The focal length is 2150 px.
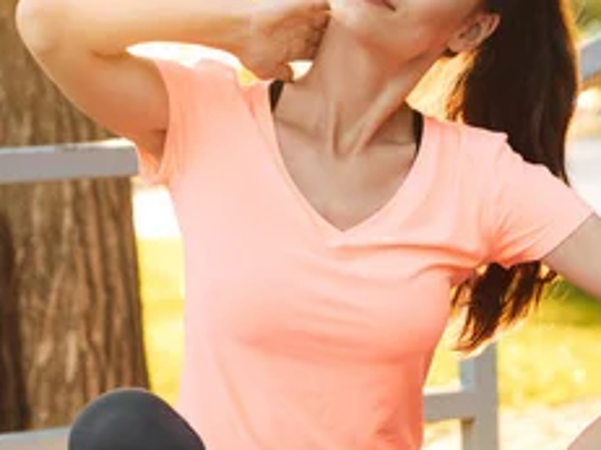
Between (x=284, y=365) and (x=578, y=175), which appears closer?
(x=284, y=365)

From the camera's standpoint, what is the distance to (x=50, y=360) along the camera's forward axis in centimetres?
508

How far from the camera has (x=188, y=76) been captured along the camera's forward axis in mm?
2808

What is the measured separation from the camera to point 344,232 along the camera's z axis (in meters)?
2.69

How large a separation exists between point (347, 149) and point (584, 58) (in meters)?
1.38

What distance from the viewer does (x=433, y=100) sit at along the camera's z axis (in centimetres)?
301

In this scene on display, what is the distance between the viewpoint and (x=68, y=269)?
16.6ft

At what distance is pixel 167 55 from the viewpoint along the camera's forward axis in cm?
288

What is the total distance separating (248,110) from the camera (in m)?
2.79

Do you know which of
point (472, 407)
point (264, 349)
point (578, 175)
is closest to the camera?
point (264, 349)

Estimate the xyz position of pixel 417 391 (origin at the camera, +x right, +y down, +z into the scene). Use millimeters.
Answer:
(151, 216, 2796)

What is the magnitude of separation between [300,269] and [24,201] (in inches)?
97.1

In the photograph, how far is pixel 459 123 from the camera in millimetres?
2893

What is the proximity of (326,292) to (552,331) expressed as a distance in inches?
419

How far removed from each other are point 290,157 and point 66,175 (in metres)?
1.23

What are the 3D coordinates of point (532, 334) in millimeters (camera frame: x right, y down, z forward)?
(1382, 656, 13004)

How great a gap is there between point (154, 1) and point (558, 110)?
0.59 metres

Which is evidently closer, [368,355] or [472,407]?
[368,355]

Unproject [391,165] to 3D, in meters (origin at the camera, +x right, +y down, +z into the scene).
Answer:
(0.12, -0.08, 2.79)

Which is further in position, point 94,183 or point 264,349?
point 94,183

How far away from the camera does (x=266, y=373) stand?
268cm

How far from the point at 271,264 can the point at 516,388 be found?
7.95 meters

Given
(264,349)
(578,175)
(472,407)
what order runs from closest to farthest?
1. (264,349)
2. (472,407)
3. (578,175)
